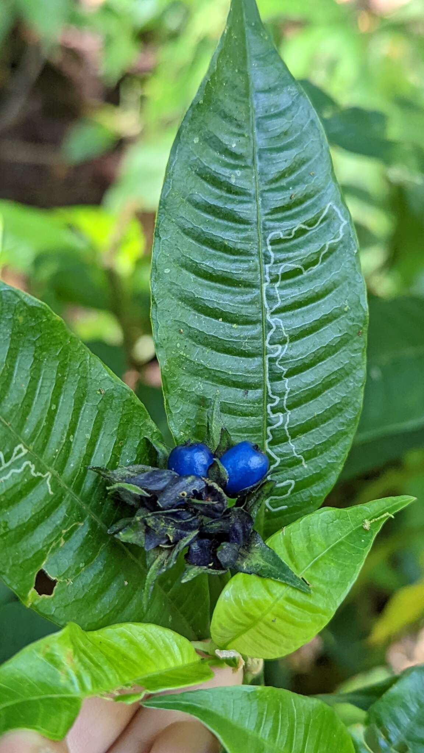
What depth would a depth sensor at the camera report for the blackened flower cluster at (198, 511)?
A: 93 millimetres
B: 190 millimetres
B
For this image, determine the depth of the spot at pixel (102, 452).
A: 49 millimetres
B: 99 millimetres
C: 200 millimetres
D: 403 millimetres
C
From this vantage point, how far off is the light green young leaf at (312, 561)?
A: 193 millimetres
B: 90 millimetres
A
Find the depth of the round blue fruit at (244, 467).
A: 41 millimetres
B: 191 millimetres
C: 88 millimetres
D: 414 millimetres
B
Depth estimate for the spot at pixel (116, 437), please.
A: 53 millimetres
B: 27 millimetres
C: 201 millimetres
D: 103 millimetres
C
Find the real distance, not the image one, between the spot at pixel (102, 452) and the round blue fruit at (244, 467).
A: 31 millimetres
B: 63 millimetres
A
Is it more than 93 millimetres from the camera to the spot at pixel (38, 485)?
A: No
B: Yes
B
